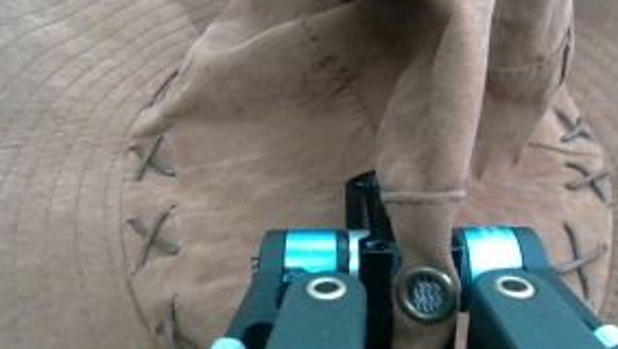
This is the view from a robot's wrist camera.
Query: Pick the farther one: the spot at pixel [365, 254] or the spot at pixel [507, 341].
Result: The spot at pixel [365, 254]
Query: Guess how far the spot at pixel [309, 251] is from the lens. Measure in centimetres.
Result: 9.0 cm
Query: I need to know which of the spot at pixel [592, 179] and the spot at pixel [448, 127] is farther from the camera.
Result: The spot at pixel [592, 179]
